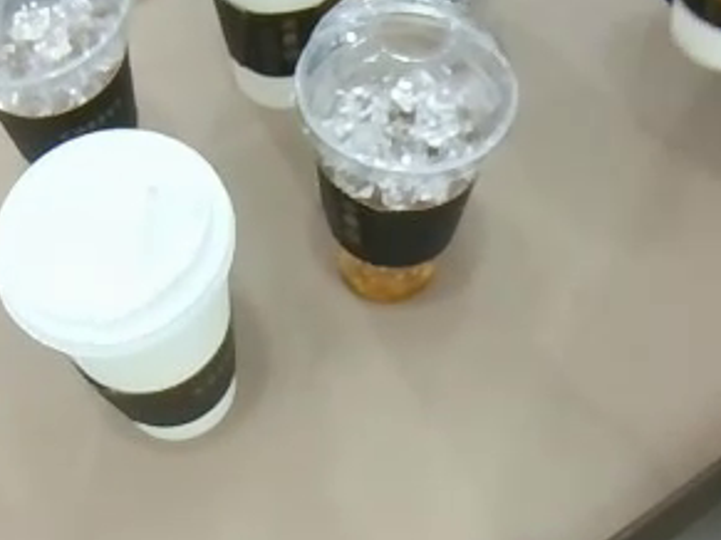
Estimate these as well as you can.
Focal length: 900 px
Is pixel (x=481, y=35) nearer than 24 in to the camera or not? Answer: Yes.
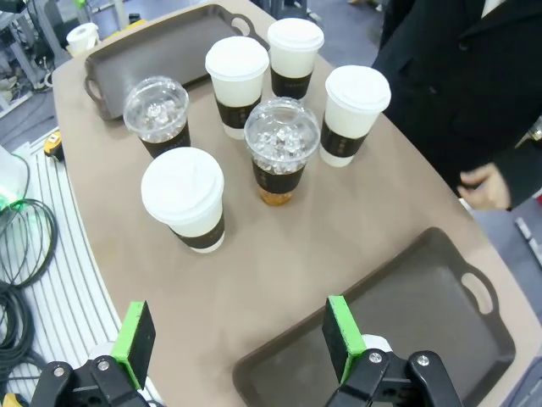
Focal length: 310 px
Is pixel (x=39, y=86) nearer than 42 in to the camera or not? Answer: No.
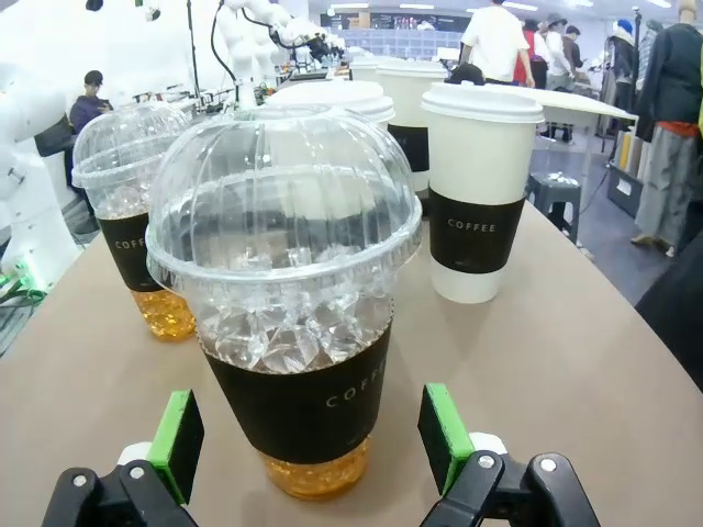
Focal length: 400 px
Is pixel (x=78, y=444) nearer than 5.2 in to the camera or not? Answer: No.
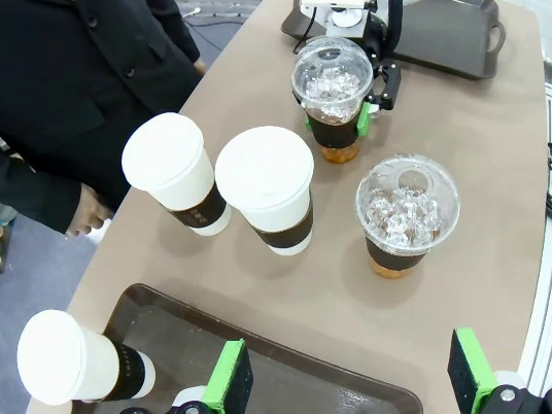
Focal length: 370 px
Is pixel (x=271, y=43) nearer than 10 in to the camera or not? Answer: No.
